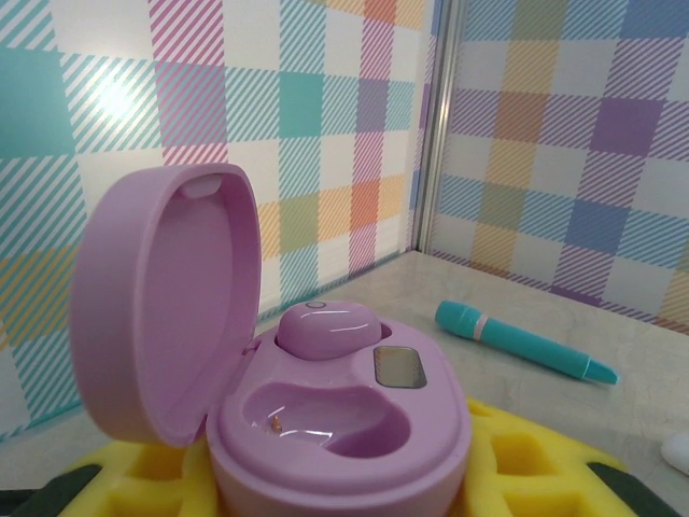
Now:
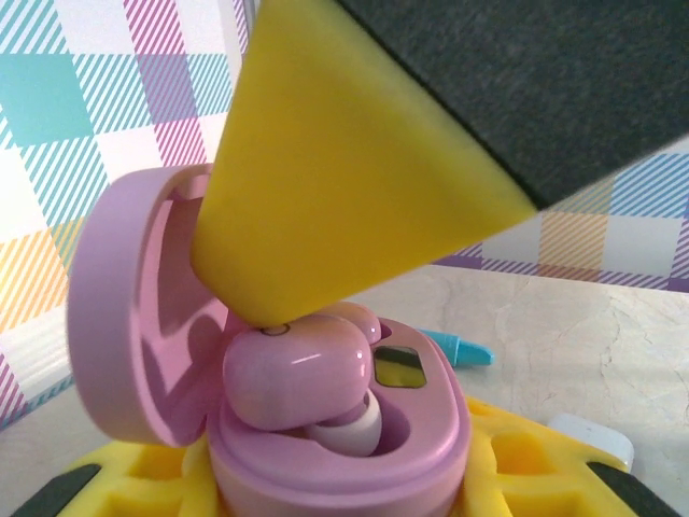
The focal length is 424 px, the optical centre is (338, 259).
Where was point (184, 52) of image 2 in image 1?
[388, 78]
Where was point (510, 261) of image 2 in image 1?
[630, 307]
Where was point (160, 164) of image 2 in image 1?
[352, 165]
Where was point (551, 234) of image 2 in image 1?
[678, 292]
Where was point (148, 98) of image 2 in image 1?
[357, 112]
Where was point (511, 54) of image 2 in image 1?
out of view
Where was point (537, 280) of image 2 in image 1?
[658, 330]
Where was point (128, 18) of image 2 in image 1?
[362, 50]
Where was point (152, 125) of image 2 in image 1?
[355, 133]
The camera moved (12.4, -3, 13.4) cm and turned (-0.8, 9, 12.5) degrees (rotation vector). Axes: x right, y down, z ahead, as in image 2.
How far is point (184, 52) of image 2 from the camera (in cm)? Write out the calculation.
Same point in image 1: (388, 78)
Lens distortion: small
Corrected for the turn = (388, 78) rotated by (0.8, -9, -12.5) degrees = (281, 71)
Disparity in x = 281 - 184 = 97 px
Pixels from centre = 281 - 338 = -57 px
Depth = (focal length * move right - pixels from centre * move ahead) / disparity = (424 * 12.4 - (-57) * 13.4) / 97 = (5257.6 - (-763.8)) / 97 = 6021.4 / 97 = 62.1 cm
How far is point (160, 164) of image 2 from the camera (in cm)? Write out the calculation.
Same point in image 1: (352, 165)
Lens distortion: small
Corrected for the turn = (352, 165) rotated by (0.8, -9, -12.5) degrees = (264, 164)
Disparity in x = 264 - 160 = 104 px
Pixels from centre = 264 - 338 = -74 px
Depth = (focal length * move right - pixels from centre * move ahead) / disparity = (424 * 12.4 - (-74) * 13.4) / 104 = (5257.6 - (-991.6)) / 104 = 6249.2 / 104 = 60.1 cm
